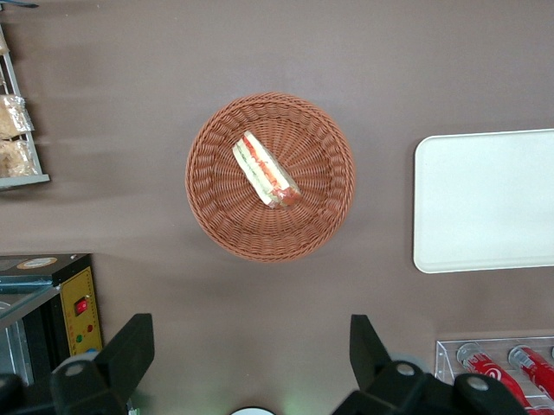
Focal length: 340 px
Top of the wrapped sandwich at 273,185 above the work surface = 12.6cm.
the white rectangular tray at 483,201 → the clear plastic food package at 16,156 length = 86.2cm.
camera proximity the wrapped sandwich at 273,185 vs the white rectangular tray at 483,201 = The wrapped sandwich.
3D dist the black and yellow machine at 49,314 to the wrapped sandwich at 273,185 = 42.4cm.
